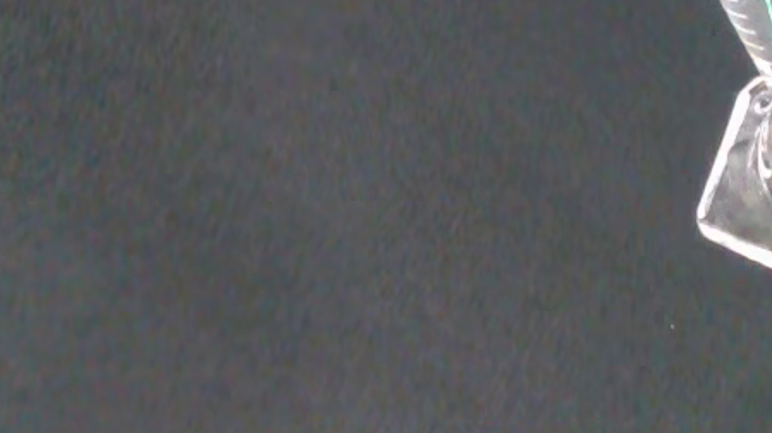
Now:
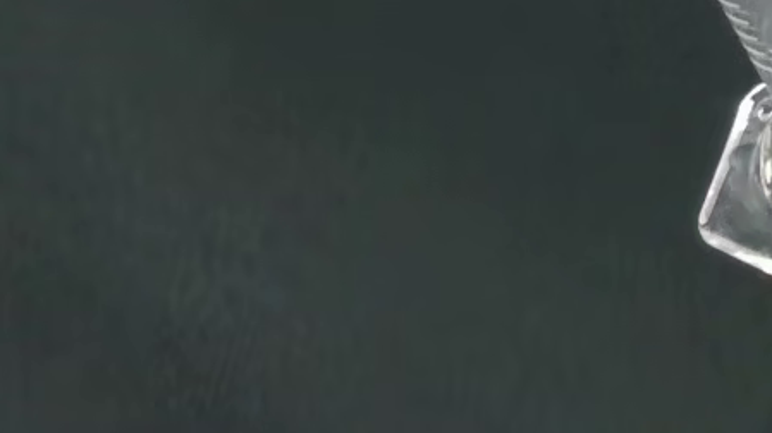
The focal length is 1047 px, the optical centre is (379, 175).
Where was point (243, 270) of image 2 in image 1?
[242, 112]
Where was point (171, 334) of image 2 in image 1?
[158, 181]
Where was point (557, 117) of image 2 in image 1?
out of view
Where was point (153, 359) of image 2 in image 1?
[139, 210]
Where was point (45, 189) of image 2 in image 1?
[16, 9]
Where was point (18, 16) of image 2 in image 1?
out of view
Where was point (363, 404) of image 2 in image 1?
[374, 268]
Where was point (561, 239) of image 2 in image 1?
[609, 89]
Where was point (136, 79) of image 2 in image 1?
out of view
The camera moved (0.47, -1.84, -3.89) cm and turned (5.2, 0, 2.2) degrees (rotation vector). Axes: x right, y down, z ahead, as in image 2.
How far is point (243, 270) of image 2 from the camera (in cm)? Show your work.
In image 1: (242, 112)
Lens distortion: small
Without the rotation = (242, 112) rotated by (-5.2, 0, -2.2) degrees = (242, 212)
Parallax in y = 212 - 270 = -58 px
Pixels from centre = 212 - 175 = 37 px
Depth = (focal length * move down - pixels from centre * move ahead) / parallax = (1047 * (-1.84) - 37 * (-3.89)) / (-58) = (-1926.48 - (-143.93)) / (-58) = -1782.55 / (-58) = 30.7 cm
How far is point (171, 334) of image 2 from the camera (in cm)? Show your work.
In image 1: (158, 181)
Lens distortion: small
Without the rotation = (158, 181) rotated by (-5.2, 0, -2.2) degrees = (159, 285)
Parallax in y = 285 - 334 = -49 px
Pixels from centre = 285 - 175 = 110 px
Depth = (focal length * move down - pixels from centre * move ahead) / parallax = (1047 * (-1.84) - 110 * (-3.89)) / (-49) = (-1926.48 - (-427.9)) / (-49) = -1498.58 / (-49) = 30.6 cm
